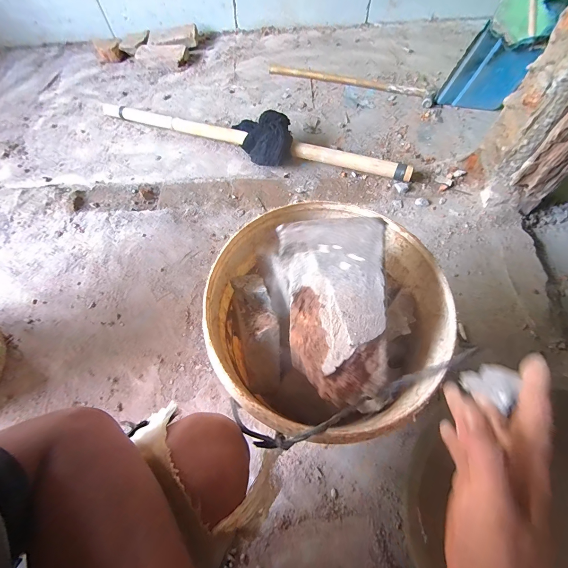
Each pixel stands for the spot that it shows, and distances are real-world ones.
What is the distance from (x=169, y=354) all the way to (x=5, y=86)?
1368 mm

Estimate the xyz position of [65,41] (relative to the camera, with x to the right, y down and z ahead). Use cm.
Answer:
(-100.6, -111.8, 132.4)

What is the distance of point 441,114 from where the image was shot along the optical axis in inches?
41.17

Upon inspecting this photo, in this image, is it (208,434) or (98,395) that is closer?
(208,434)

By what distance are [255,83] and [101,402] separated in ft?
4.042

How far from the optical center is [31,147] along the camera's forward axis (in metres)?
1.010

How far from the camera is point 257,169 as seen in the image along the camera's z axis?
0.963 metres

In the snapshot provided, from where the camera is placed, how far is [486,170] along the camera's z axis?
30.84 inches

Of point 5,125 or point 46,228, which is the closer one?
point 46,228

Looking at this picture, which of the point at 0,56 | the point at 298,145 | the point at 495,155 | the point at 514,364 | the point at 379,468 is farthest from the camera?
the point at 0,56

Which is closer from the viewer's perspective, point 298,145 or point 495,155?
point 495,155

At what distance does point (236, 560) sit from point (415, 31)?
1.921m

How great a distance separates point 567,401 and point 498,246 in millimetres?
403

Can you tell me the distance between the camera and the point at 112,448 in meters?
0.223

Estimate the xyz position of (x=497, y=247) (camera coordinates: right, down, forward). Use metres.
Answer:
(0.558, -0.095, 0.751)

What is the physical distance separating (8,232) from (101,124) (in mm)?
535

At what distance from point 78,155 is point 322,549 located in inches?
51.89

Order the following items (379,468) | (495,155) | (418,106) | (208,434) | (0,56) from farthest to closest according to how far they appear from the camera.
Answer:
(0,56) > (418,106) > (495,155) > (379,468) > (208,434)

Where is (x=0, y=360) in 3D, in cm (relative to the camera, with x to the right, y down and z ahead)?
(-64.1, 17.3, 64.8)

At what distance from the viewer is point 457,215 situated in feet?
2.666

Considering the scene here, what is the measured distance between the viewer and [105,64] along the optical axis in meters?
1.239

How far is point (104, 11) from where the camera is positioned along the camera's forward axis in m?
1.265

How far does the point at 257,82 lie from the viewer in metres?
1.165
